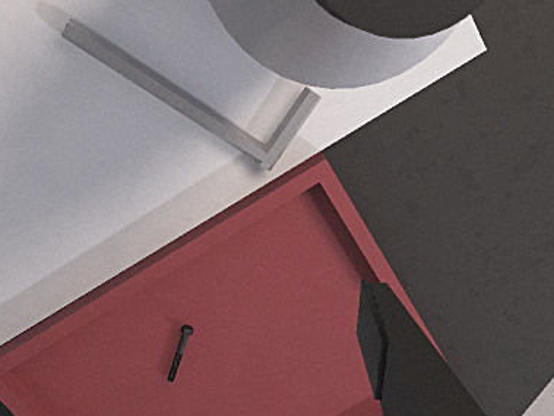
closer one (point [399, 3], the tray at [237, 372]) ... point [399, 3]
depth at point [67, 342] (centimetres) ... 27.0
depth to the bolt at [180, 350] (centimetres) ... 27.2
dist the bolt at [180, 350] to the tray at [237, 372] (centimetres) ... 2.8
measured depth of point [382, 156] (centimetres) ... 26.1
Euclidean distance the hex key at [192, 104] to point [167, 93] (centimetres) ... 0.9
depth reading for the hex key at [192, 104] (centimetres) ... 23.8
